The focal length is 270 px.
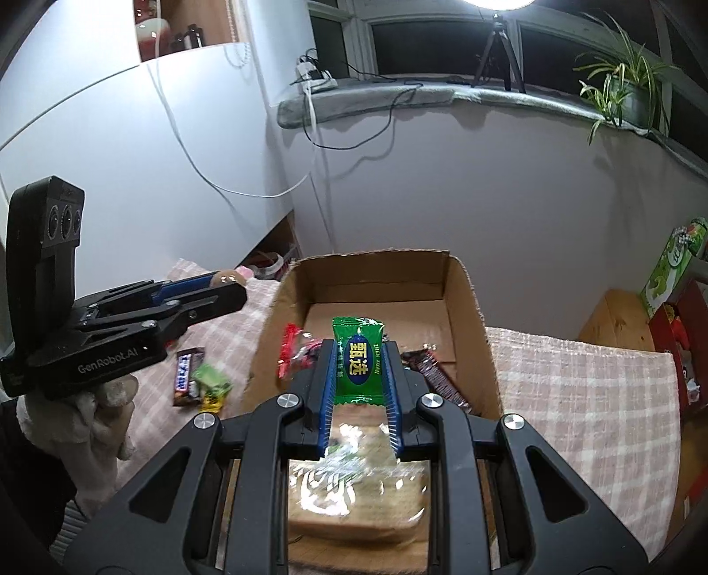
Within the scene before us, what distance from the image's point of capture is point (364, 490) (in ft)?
0.45

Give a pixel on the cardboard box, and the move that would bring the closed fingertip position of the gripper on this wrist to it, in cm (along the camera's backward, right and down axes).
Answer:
[465, 285], offset (-10.0, 9.6, -3.1)

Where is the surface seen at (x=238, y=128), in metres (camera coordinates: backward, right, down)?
(-0.529, -0.276, -0.354)

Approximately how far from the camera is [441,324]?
0.27 meters

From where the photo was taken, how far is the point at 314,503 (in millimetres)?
134

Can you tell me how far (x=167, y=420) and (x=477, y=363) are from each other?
0.32 m

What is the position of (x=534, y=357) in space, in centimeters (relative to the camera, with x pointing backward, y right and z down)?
(-22.2, 17.8, 7.8)

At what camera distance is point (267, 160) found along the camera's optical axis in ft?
2.14

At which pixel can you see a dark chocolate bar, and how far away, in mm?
(436,376), 181 mm

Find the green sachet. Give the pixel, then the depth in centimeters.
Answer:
[357, 358], 11.6 centimeters

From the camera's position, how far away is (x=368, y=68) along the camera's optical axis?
1.02 metres

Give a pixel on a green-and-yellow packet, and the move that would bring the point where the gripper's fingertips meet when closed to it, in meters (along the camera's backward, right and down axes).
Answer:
[213,385], offset (-0.110, -0.149, 0.073)

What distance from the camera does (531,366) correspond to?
0.711ft

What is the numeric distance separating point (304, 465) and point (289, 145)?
71.0cm

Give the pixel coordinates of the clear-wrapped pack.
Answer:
(354, 487)

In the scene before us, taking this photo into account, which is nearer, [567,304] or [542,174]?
[542,174]

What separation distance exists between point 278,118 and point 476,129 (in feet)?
1.54

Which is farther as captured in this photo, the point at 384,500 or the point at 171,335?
the point at 384,500

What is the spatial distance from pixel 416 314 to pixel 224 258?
488mm

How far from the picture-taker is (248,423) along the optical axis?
0.07 meters

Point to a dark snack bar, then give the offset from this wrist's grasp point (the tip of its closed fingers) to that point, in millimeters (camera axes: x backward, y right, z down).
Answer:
(186,369), offset (-119, -189, 64)

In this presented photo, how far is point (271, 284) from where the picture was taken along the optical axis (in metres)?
0.36

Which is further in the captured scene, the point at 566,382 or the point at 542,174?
the point at 542,174
